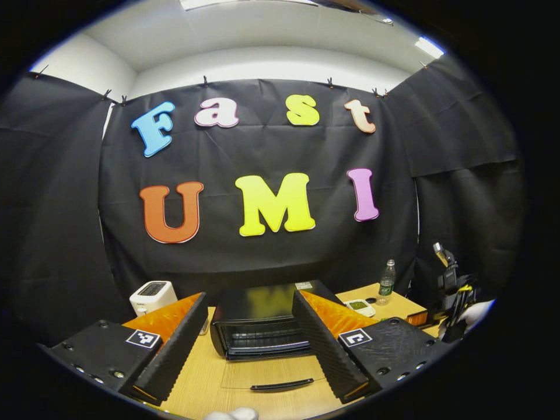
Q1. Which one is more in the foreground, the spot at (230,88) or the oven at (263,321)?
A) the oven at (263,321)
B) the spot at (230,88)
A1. A)

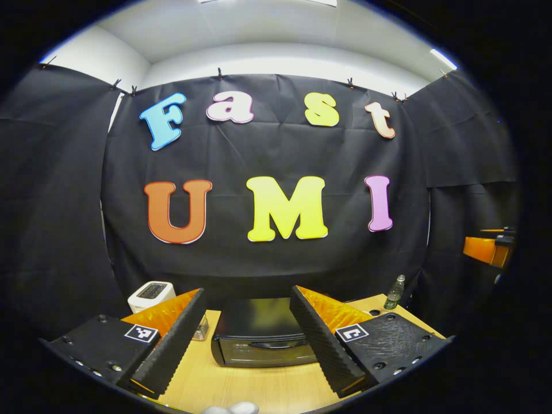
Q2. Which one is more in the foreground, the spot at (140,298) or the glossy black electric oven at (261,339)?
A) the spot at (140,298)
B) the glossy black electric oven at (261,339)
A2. B)

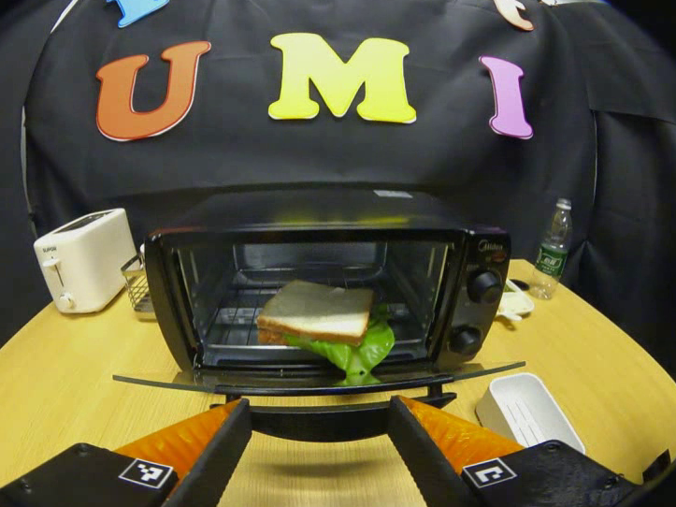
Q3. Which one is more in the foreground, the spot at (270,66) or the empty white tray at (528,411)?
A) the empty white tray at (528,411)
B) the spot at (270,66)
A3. A)

